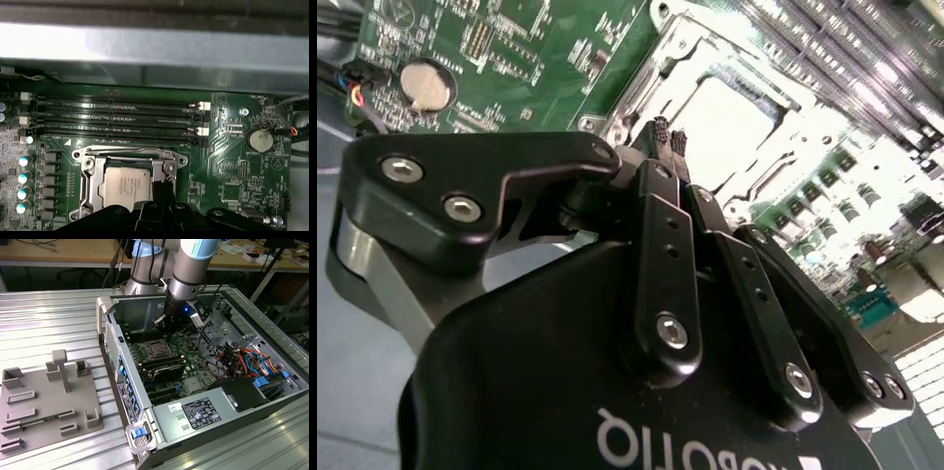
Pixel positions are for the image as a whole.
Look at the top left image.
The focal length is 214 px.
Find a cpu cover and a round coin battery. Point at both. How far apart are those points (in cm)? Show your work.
Cpu cover: at (91, 179), depth: about 18.5 cm
Round coin battery: at (260, 139), depth: about 18.2 cm
Gap in the image plane: about 15.0 cm
Depth gap = 18.5 - 18.2 = 0.3 cm
Distance = sqrt(gap in the image plane^2 + depth gap^2) = sqrt(15.0^2 + 0.3^2) = 15.0 cm
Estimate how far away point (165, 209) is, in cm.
10.9
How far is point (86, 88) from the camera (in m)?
0.19
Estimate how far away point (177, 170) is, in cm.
18.9
